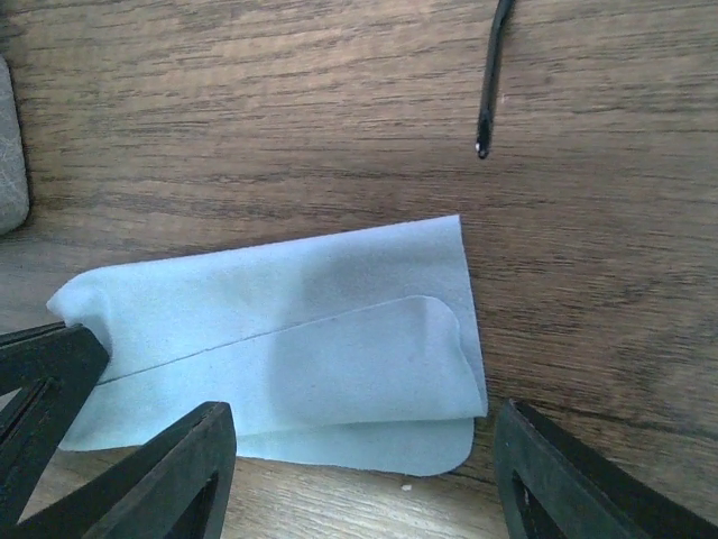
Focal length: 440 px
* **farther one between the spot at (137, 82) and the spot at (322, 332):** the spot at (137, 82)
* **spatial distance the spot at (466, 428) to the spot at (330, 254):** 0.053m
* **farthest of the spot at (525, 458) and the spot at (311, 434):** the spot at (311, 434)
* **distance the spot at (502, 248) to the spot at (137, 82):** 0.121m
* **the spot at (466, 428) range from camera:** 0.101m
